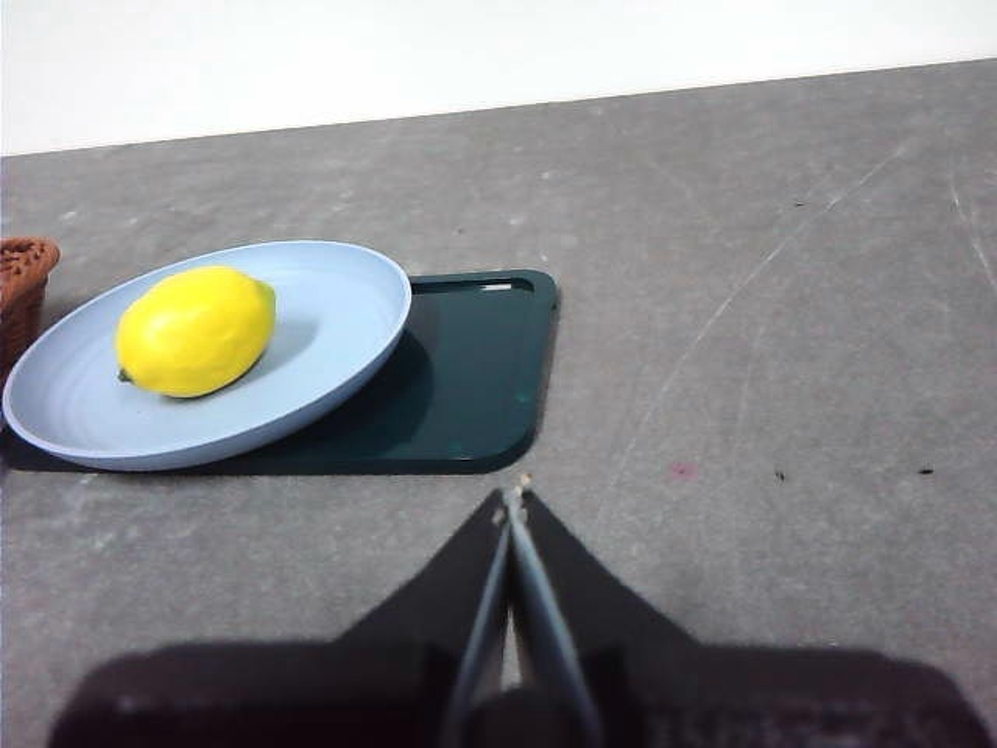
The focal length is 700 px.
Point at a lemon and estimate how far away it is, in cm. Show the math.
Location: (198, 328)
Edge pixels: (195, 268), (195, 396)
Apparent span = 396 - 268 = 128 px
Real span ≈ 6.4 cm
Distance = focal length · real span / apparent span = 700 · 6.4 / 128 = 35.0 cm
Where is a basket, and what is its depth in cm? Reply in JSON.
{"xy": [28, 257], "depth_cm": 39.2}
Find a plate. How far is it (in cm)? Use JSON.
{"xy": [345, 296], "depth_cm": 40.7}
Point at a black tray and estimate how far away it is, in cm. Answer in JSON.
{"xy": [452, 405], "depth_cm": 33.2}
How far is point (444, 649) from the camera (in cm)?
7.0
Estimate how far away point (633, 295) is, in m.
0.398
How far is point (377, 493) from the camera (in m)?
0.298
